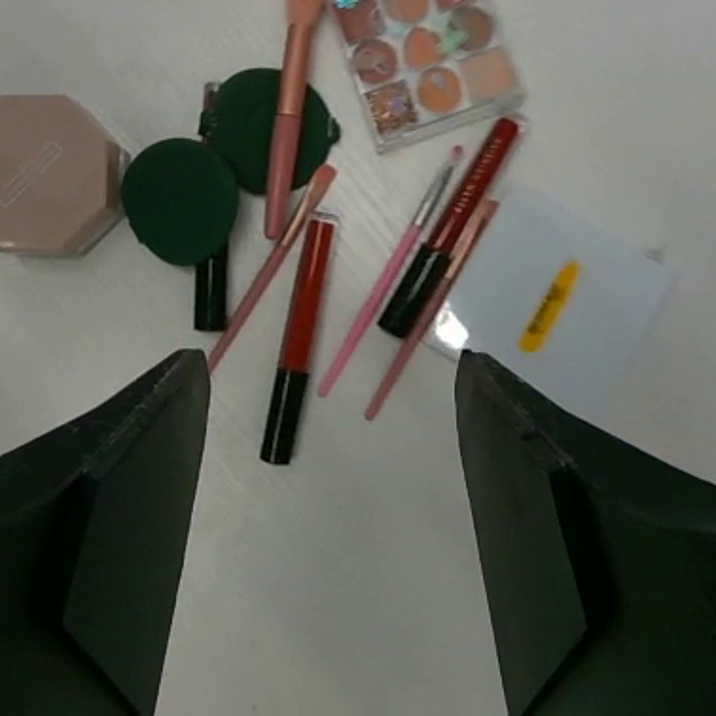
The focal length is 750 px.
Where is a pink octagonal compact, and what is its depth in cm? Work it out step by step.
Pixel: (36, 175)
Opposite edges: (34, 256), (43, 96)
Span in the image = √((43 − 34)² + (256 − 96)²) = 160 px
True span ≈ 6.4 cm
Distance = focal length × true span ÷ span in the image = 750 × 6.4 ÷ 160 = 30.0 cm
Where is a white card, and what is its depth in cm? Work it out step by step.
Pixel: (554, 304)
Opposite edges: (470, 260), (631, 352)
Span in the image = √((631 − 470)² + (352 − 260)²) = 185 px
True span ≈ 7.3 cm
Distance = focal length × true span ÷ span in the image = 750 × 7.3 ÷ 185 = 29.6 cm
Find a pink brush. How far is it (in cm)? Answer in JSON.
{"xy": [290, 91], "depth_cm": 30.2}
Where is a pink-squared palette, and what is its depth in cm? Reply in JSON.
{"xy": [425, 44], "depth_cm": 31.0}
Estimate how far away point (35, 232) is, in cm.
29.1
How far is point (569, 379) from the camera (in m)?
0.296
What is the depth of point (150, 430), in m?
0.102
